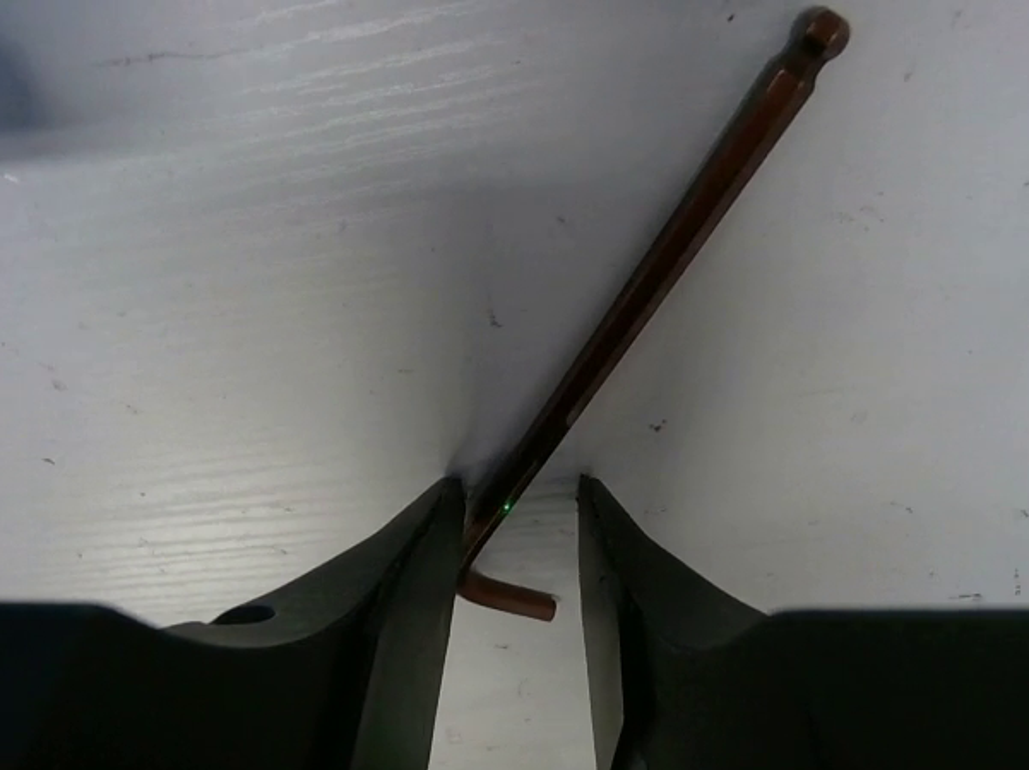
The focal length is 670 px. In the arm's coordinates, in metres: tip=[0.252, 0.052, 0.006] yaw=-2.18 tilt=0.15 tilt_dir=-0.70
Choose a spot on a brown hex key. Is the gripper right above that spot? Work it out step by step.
Brown hex key: at (819, 38)
Where the gripper would land: (520, 495)
Offset right in the image ≈ 0.041 m
Offset up in the image ≈ 0.092 m
Image right, in the arm's axes = (cos(yaw), sin(yaw)) = (cos(-2.18), sin(-2.18)) = (-0.572, -0.820)
Image up, in the arm's axes = (-sin(yaw), cos(yaw)) = (0.820, -0.572)
Move = offset right × image right + offset up × image up = 0.041 × (-0.572, -0.820) + 0.092 × (0.820, -0.572) = (0.052, -0.086) m
Target = tip + move = (0.252, 0.052) + (0.052, -0.086) = (0.304, -0.034) m
Distance to move = √(0.052² + (-0.086)²) = 0.100 m
Lined up (within 0.02 m)? 0.100 ≥ 0.02, so no
